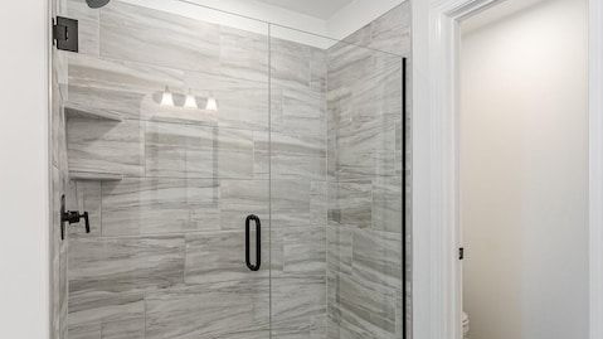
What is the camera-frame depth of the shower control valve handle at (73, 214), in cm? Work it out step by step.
Edge pixels: (62, 194), (64, 239)
Physical size across the line of sight ≈ 16.3 cm
Size in the image = √((64 − 62)² + (239 − 194)²) = 45 px
Focal length ≈ 370 px
Distance = focal length × physical size / size in the image = 370 × 16.3 / 45 = 134.0 cm
